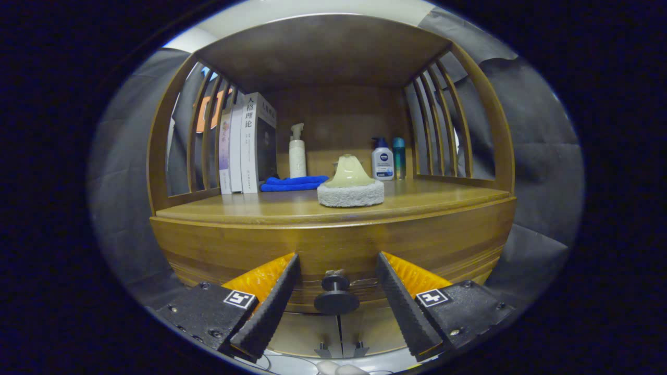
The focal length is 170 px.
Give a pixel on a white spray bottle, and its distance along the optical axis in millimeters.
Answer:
(297, 153), 430 millimeters

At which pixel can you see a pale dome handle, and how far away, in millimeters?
(350, 181), 173 millimeters

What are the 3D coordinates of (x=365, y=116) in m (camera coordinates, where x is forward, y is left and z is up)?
(0.466, -0.084, 0.258)

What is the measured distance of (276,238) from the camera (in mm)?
135

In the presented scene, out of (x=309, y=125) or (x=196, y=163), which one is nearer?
(x=196, y=163)

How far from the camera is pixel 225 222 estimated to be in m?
0.137

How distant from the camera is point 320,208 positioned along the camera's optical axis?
6.63 inches

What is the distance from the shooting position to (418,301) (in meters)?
0.061

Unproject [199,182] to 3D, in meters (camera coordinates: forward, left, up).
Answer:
(0.263, 0.293, 0.019)

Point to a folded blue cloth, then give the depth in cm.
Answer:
[292,181], 34.6 cm

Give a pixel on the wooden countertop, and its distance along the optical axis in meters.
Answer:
[250,208], 0.174 meters

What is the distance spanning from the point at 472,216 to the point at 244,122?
450mm

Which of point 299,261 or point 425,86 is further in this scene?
point 425,86

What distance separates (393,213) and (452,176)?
261mm

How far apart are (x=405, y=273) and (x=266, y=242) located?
0.394ft

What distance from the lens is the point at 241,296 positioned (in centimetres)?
6.0

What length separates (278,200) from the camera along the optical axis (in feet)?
0.739

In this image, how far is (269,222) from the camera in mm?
140

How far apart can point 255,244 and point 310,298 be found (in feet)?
0.300

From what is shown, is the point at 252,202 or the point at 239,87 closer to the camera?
the point at 252,202

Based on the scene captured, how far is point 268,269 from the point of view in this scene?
108 mm
